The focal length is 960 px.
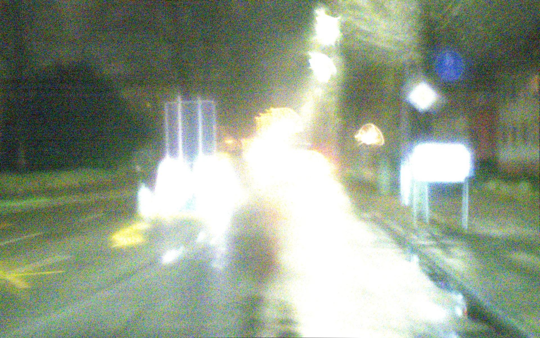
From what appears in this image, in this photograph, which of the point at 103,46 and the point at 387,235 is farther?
the point at 103,46

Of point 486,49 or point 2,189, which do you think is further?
point 2,189

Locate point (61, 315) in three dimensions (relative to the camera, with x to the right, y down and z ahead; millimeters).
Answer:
(-1991, 1427, 9261)

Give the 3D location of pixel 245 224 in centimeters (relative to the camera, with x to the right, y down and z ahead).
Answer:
(-59, 150, 2498)

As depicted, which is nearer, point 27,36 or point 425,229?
point 425,229

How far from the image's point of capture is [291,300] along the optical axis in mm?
10775

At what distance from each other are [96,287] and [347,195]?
837 cm

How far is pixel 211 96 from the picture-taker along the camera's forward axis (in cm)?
2532

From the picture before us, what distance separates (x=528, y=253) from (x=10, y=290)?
784cm

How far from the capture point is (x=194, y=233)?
2522cm

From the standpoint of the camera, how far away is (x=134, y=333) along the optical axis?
8.63 m

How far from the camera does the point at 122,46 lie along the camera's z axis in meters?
42.6

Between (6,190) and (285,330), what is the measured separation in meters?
25.4

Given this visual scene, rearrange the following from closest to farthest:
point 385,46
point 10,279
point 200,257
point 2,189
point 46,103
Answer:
point 10,279 → point 385,46 → point 200,257 → point 2,189 → point 46,103

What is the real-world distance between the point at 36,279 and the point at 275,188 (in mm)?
13520

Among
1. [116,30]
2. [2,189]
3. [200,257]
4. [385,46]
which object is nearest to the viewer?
[385,46]

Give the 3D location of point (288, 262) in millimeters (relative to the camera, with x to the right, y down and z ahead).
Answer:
(311, 1452, 14494)

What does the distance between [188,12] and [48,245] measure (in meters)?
28.9

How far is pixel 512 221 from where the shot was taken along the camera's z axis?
60.4 feet

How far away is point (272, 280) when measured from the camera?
39.8ft

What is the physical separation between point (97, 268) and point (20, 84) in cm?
4007

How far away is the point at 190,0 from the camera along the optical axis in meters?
42.8

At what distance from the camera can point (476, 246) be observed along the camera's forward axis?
15649 mm
